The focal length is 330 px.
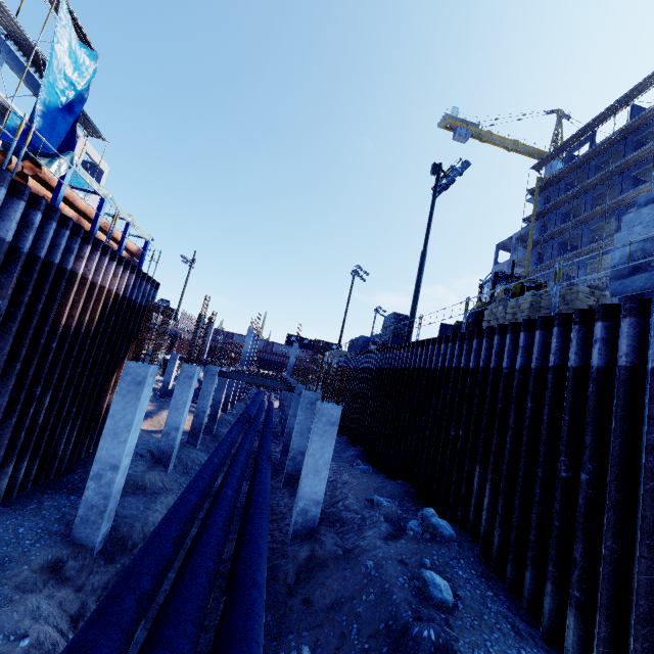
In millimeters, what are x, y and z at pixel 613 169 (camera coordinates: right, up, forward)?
(29118, 16038, 33219)

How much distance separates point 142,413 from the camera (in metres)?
8.41

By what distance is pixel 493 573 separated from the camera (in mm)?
7375

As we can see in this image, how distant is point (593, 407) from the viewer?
603 cm

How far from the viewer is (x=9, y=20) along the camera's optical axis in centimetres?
1723

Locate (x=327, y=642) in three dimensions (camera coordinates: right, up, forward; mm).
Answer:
(9, -5528, 5734)

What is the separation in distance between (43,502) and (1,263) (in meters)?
6.49

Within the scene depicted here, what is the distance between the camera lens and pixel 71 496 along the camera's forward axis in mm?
9461

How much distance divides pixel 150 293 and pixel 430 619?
14.2m

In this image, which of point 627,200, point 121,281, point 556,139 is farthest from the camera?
point 556,139

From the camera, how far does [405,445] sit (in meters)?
13.4

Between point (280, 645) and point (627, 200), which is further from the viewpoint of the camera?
point (627, 200)

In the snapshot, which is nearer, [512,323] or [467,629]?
[467,629]

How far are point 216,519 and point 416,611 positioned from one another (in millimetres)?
4267

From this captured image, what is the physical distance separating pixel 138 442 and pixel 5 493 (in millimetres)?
5975

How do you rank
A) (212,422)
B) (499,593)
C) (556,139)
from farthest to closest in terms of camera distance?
1. (556,139)
2. (212,422)
3. (499,593)

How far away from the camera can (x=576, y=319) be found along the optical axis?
22.4ft

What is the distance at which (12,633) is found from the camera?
5.23 meters

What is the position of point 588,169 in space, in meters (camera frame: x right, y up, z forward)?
(30.47, 18.42, 38.16)

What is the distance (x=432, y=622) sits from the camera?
545 centimetres

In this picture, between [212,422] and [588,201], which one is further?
[588,201]

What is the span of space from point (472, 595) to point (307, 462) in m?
4.36

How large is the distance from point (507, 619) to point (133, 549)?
858cm
